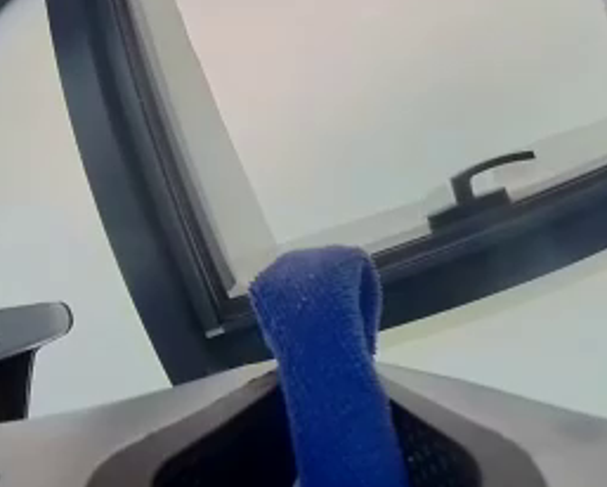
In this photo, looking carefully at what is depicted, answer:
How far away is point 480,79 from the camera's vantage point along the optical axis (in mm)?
450

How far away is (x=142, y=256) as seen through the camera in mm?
507

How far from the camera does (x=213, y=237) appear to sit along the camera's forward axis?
0.571 metres

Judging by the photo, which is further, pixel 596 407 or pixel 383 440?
pixel 596 407

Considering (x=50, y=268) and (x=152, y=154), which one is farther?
(x=50, y=268)

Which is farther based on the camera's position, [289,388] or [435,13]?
[435,13]

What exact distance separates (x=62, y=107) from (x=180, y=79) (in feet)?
0.930

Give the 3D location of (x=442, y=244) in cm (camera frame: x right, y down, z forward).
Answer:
(18.5, 0.4, 45.6)

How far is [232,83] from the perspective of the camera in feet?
1.739

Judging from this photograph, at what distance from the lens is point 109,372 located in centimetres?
71.6

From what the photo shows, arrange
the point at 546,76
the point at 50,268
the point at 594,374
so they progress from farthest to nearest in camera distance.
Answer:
the point at 50,268, the point at 594,374, the point at 546,76

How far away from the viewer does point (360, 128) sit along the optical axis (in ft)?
1.661

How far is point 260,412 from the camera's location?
0.087 m

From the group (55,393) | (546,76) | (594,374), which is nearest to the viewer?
(546,76)

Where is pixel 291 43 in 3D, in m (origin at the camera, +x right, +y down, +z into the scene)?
(-0.020, -0.306, 0.496)

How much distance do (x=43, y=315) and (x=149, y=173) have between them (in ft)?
1.090

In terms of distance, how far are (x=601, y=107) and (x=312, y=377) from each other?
23.92 inches

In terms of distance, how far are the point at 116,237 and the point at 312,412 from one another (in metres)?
0.522

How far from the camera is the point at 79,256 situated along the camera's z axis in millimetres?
667

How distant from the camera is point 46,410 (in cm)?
81.4

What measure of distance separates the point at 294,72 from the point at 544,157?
40.4 cm

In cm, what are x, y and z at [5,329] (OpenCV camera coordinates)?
(-19.3, 6.1, 19.7)

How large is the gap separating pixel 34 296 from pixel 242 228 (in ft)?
1.851
